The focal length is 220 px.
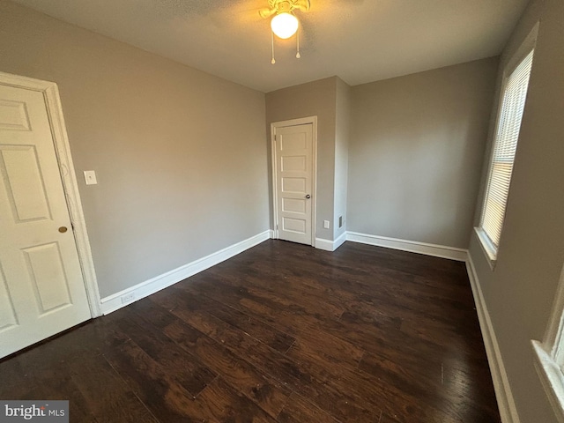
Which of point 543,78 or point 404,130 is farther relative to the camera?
point 404,130

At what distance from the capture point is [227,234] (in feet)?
11.0

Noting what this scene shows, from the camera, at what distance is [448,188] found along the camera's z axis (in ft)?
9.90

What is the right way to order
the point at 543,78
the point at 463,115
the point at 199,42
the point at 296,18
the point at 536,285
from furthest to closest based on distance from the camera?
the point at 463,115
the point at 199,42
the point at 296,18
the point at 543,78
the point at 536,285

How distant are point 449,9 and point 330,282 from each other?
2689mm

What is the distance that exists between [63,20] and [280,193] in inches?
119

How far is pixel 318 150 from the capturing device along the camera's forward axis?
11.0ft

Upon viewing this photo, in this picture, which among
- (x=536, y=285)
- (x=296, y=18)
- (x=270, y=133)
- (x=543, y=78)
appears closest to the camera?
(x=536, y=285)

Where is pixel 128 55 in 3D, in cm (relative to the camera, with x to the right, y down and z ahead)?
(-147, -150, 212)

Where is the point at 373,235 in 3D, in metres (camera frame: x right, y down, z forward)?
(1.54, 0.41, 3.73)

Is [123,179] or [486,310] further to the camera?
[123,179]

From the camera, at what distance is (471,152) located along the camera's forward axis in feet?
9.23

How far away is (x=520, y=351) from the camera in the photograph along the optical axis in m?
1.15

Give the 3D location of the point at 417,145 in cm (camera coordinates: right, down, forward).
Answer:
(193, -93, 315)

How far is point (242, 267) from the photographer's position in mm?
3076

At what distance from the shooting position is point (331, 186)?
11.0 feet

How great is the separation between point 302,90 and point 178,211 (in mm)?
2476

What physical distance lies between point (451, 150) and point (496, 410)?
2.76m

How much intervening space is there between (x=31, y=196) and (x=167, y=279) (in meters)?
1.44

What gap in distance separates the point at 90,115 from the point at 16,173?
0.69 metres

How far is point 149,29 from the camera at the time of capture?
1907 mm

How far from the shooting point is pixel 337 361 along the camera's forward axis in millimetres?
1587

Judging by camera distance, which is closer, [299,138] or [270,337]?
[270,337]
